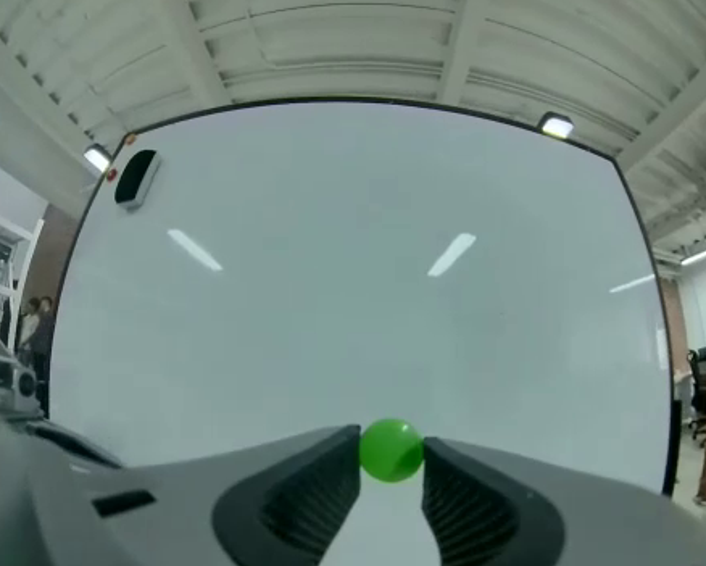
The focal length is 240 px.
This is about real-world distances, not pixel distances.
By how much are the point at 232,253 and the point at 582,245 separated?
542mm

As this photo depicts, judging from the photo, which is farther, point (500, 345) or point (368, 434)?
point (500, 345)

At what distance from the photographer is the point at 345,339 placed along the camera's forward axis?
0.903 feet

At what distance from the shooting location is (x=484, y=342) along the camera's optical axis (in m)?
0.263

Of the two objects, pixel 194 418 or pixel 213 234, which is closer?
pixel 194 418

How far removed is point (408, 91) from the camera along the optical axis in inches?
58.49

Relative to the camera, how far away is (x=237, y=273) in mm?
312

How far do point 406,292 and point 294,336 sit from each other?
144 mm

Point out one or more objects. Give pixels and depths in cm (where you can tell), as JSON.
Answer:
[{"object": "board", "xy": [360, 286], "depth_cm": 29.6}, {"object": "eraser", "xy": [136, 178]}, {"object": "small round green magnet", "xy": [394, 449], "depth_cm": 9.3}]

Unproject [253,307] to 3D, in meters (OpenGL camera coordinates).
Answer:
(-0.122, -0.028, -0.295)

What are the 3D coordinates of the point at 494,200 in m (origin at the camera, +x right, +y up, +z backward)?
(0.214, 0.133, -0.333)

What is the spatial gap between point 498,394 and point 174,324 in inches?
16.71

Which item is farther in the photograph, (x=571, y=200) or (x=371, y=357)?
(x=571, y=200)

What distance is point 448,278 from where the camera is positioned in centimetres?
29.3

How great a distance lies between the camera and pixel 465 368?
25.4 centimetres

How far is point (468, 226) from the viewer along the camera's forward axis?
1.043 feet

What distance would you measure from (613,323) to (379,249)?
393 millimetres

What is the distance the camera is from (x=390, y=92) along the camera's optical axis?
1521 millimetres
